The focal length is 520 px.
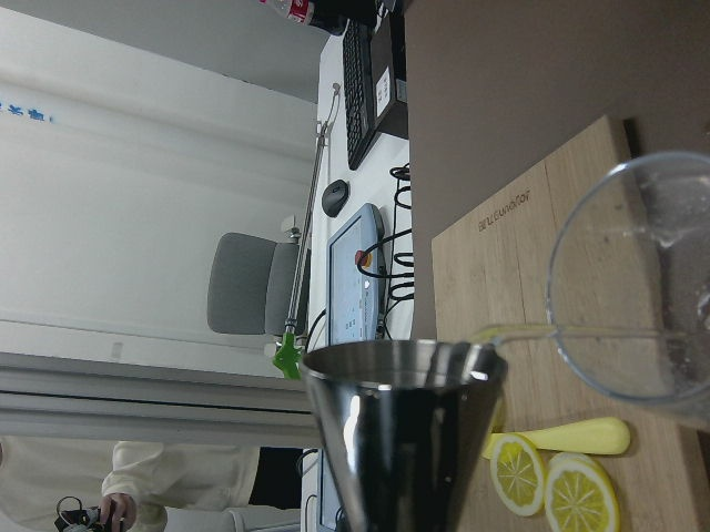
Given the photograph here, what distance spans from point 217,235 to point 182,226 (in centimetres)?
17.7

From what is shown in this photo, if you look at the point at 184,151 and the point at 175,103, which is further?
the point at 184,151

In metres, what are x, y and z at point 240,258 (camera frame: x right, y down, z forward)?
(-0.503, -0.045, 2.249)

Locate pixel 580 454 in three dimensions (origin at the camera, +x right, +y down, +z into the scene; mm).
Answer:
(148, 123, 339)

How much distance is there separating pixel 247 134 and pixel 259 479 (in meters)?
1.650

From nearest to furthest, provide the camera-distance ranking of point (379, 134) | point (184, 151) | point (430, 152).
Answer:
point (430, 152)
point (379, 134)
point (184, 151)

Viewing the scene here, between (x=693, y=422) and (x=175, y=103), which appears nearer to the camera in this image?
(x=693, y=422)

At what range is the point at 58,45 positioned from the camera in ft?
6.645

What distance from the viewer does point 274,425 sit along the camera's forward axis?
473 millimetres

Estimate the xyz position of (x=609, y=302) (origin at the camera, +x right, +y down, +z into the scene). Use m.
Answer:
(0.079, 0.010, 0.160)

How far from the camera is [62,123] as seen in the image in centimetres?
231.3

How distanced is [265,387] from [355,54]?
0.989 metres

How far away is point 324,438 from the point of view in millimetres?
194

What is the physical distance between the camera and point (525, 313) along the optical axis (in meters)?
0.417

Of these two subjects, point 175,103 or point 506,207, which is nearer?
point 506,207

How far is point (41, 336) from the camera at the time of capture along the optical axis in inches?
85.74

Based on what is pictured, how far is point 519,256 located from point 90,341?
7.422ft

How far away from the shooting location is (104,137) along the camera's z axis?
2390 millimetres

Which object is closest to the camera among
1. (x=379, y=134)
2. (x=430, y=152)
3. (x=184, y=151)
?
(x=430, y=152)

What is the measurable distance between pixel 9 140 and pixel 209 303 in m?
1.185

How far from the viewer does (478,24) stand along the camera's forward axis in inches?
23.27

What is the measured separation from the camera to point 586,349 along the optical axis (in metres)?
0.148

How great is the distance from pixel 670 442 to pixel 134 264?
245.3 centimetres
